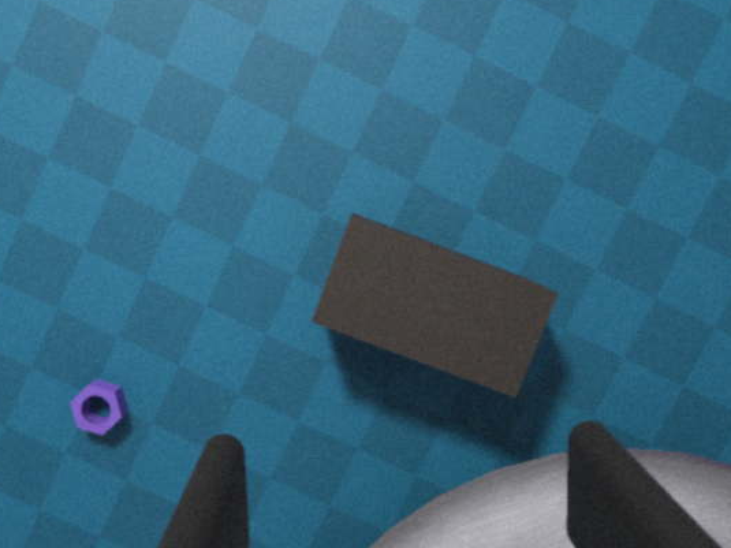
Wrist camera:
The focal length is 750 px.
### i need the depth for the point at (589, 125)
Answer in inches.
8.1 inches

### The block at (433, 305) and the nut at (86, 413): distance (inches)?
4.1 inches

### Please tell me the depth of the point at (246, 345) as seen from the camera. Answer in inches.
8.4 inches

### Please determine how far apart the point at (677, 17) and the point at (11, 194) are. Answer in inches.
7.5 inches

